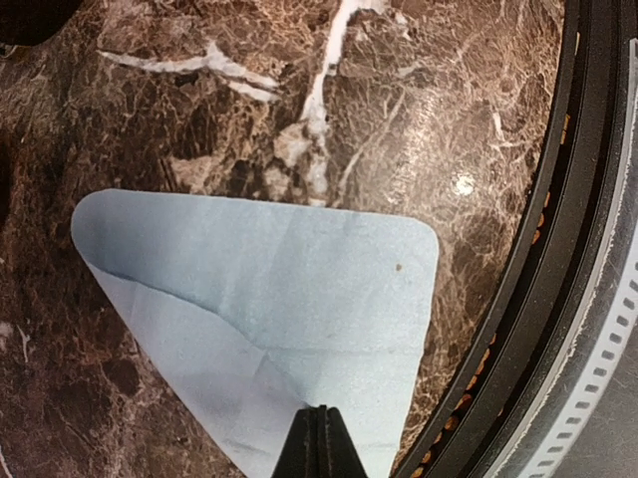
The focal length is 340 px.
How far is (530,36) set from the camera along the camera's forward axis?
0.377 ft

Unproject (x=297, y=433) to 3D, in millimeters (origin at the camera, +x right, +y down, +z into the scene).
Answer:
(-3, 47, 75)

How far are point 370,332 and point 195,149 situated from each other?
0.089 meters

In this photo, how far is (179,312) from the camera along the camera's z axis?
0.371 feet

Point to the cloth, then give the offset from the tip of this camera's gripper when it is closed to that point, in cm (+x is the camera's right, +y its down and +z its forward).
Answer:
[300,289], offset (-0.6, -3.7, 2.5)

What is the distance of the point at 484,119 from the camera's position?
0.117 m

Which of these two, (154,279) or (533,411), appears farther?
(533,411)

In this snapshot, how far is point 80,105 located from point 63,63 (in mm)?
22

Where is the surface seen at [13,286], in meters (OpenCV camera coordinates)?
(-0.124, 0.019, 0.105)

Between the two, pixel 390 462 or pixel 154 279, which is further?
pixel 390 462

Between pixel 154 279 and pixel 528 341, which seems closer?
pixel 154 279

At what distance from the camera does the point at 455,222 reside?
121 millimetres

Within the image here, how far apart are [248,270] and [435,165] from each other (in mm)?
76

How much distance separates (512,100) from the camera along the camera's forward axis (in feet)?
0.386

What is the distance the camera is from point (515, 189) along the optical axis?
122 millimetres

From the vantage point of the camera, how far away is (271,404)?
0.121m

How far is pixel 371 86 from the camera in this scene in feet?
0.366

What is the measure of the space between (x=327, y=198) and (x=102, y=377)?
0.114 meters
